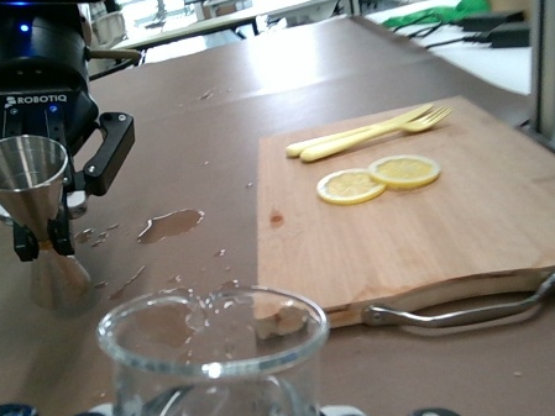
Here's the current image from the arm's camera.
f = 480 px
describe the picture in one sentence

A Robotiq gripper holds a metal double-ended cup over a brown table with spilled liquid, next to a clear glass and a wooden board with two lemon slices and yellow-handled cutlery.

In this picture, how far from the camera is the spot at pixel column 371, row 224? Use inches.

13.5 inches

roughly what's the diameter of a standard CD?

about 12 cm

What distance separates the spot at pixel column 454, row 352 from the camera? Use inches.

9.7 inches

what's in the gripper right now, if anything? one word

jigger

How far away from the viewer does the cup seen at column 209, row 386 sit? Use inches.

4.4 inches

